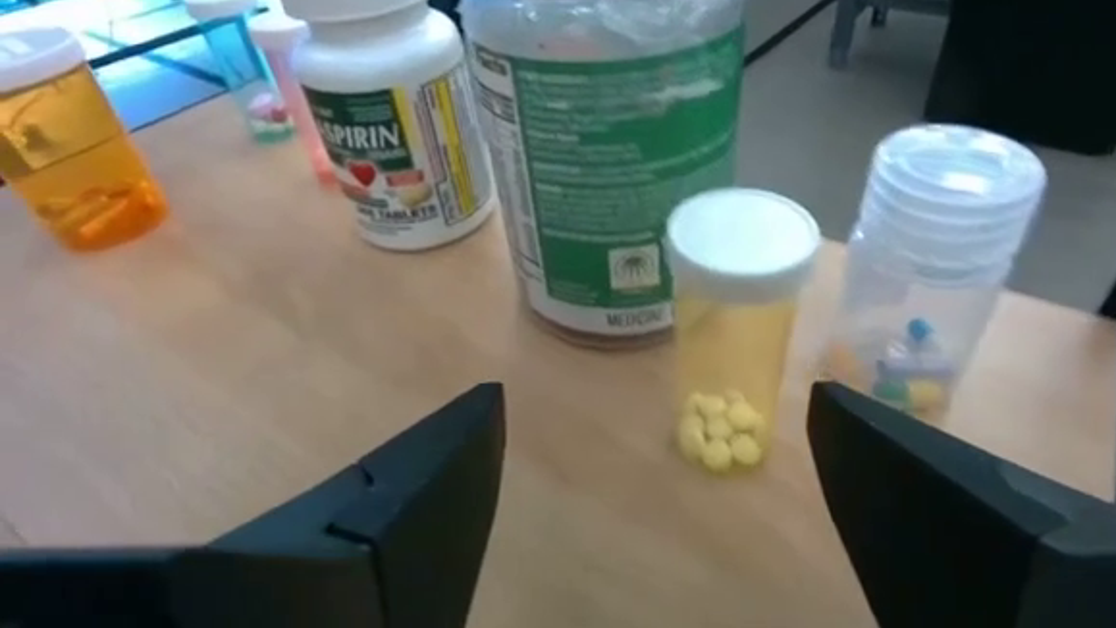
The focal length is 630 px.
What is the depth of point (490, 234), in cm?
22.1
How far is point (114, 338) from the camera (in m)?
0.19
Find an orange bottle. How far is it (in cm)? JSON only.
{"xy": [76, 160], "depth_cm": 21.1}
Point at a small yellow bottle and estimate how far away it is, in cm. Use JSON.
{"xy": [737, 328], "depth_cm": 11.7}
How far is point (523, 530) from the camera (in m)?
0.14
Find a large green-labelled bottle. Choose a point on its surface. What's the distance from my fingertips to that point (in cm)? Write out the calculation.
Where the fingertips would meet: pixel (673, 413), depth ≈ 10.9 cm
Large green-labelled bottle: pixel (608, 143), depth ≈ 12.9 cm
Ahead = object depth − fingertip depth = 12.9 − 10.9 = 2.0 cm
Right of the fingertips ≈ -1.1 cm
Down from the fingertips ≈ -5.2 cm
Total distance = √(ahead² + right² + down²) = √(2.0² + (-1.1)² + (-5.2)²) = 5.7 cm
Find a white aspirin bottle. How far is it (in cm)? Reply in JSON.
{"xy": [390, 130], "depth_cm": 18.3}
